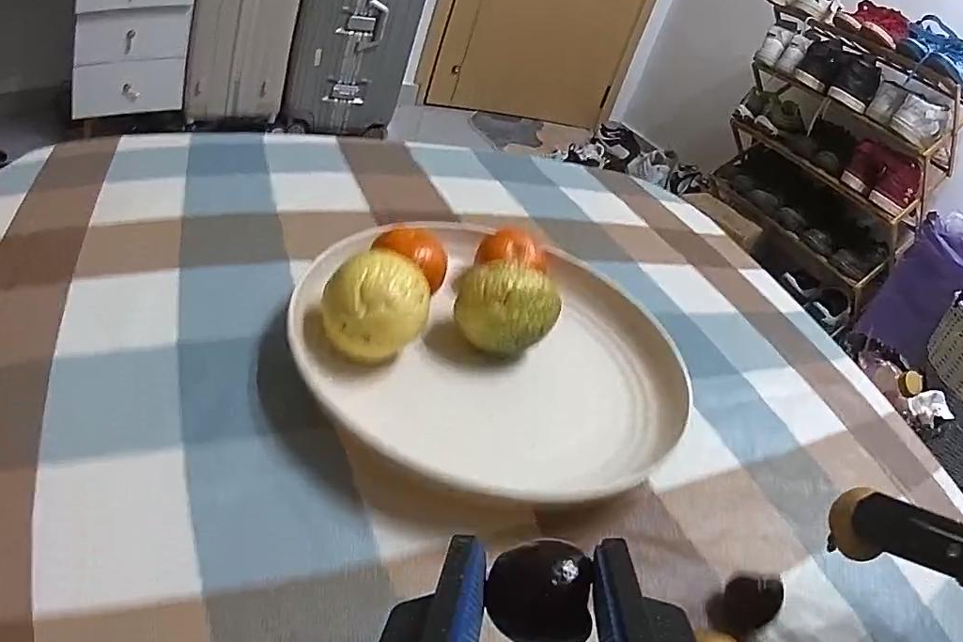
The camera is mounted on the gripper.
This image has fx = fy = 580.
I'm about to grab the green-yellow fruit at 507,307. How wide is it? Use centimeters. Approximately 4.8cm
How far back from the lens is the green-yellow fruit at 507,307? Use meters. Approximately 0.263m
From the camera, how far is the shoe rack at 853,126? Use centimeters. Approximately 141.1cm
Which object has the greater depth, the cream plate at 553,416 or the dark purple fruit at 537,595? The cream plate
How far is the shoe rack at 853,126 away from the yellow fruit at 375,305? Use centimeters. Approximately 174.9cm
